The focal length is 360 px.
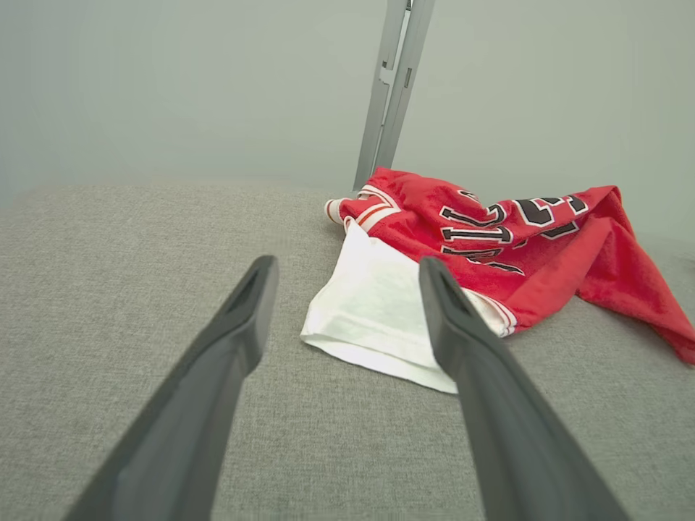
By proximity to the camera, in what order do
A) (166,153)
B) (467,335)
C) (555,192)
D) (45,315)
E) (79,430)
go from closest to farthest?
1. (467,335)
2. (79,430)
3. (45,315)
4. (166,153)
5. (555,192)

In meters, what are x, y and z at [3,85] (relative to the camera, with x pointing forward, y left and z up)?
(0.608, 0.651, 0.331)

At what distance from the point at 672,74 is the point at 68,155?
123.5cm

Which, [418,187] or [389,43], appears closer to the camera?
[418,187]

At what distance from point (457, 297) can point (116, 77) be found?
2.563 feet

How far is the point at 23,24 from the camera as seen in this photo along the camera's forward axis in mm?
557

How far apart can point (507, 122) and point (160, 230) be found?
0.690m

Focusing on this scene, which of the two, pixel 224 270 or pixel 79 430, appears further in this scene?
pixel 224 270

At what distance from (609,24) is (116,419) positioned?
2.991ft

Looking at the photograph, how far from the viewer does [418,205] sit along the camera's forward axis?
0.326 metres

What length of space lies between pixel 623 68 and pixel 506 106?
9.22 inches

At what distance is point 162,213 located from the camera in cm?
33.2

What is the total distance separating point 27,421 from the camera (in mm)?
166

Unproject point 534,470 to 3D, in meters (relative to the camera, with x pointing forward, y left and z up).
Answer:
(0.055, -0.029, -0.032)

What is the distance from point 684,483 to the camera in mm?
205

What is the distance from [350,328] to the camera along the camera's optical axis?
0.233 m

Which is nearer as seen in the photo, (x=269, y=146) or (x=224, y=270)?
(x=224, y=270)

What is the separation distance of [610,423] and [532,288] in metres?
0.101

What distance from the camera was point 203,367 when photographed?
0.069 meters

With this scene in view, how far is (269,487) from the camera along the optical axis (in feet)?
0.546

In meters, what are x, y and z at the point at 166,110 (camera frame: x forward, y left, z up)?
(0.658, 0.352, 0.292)

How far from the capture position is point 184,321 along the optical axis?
0.230 metres

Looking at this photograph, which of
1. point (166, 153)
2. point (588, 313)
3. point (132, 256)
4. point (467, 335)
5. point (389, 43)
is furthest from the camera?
point (166, 153)
